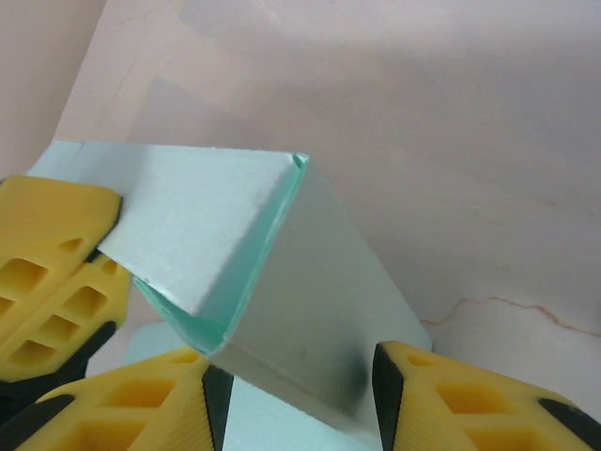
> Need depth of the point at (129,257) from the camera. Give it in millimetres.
94 mm
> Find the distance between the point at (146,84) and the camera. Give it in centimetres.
37.4 cm
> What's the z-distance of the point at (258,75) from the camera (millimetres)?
249 mm
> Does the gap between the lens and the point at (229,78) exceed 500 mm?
no
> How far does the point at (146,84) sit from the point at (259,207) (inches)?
14.4 in
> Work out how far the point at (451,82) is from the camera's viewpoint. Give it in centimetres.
15.7 cm
